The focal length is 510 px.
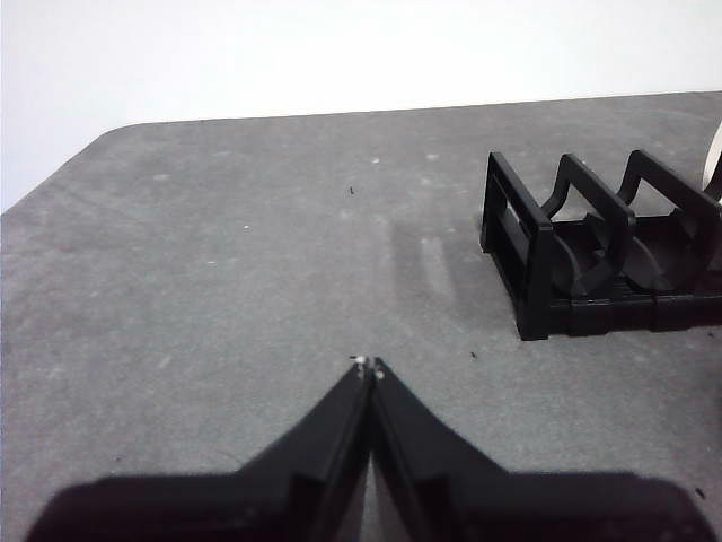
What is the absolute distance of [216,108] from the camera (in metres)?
0.740

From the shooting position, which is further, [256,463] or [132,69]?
[132,69]

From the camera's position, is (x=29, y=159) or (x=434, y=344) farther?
(x=29, y=159)

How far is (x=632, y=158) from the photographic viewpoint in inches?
14.69

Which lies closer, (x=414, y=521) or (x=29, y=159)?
(x=414, y=521)

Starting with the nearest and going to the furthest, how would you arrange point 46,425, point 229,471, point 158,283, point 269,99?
point 229,471
point 46,425
point 158,283
point 269,99

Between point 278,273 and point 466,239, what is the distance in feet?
0.513

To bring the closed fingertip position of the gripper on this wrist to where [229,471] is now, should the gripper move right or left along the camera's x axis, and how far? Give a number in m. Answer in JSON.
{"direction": "left", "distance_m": 0.066}

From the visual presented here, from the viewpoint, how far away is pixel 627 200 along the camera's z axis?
1.279ft

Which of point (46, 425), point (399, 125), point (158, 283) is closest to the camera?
point (46, 425)

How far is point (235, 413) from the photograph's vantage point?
0.276 metres

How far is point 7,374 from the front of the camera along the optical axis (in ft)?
1.013

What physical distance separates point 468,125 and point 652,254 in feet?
1.152

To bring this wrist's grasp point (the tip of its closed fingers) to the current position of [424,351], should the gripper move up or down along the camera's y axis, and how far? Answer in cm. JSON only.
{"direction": "down", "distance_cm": 2.2}

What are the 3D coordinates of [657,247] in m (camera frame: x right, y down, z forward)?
(0.215, -0.018, 0.386)

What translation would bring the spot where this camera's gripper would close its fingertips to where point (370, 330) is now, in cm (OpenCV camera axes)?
(0.1, 1.1, 19.7)

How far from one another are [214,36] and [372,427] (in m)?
0.706

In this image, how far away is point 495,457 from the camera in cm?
24.7

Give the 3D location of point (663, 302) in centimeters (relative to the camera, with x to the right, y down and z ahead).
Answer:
(17.8, 1.8, 31.1)

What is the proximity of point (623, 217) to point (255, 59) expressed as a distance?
57.8 cm

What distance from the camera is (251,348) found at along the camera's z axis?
31.8 cm

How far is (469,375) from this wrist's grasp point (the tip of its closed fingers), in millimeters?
174

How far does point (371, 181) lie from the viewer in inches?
20.97

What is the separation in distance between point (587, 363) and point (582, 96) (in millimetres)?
596

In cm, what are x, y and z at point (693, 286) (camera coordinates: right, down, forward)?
(19.8, 0.9, 31.5)

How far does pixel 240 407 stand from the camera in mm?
279

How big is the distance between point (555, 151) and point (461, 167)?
117 mm
